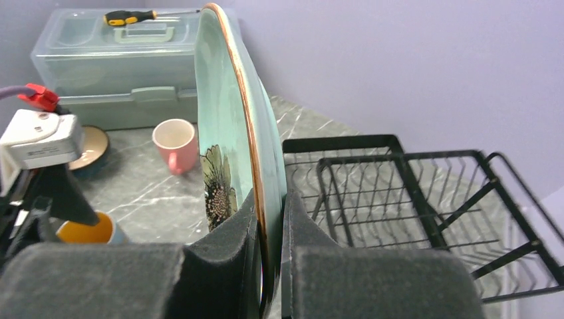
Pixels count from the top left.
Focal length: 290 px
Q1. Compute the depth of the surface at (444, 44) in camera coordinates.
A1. 0.556 meters

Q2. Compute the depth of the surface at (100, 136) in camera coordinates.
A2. 0.622 meters

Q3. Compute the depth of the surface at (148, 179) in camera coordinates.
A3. 0.639 meters

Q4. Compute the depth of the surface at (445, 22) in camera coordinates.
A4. 0.531 meters

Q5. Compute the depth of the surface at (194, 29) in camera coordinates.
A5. 0.642 meters

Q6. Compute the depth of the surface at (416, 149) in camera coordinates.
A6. 0.751 meters

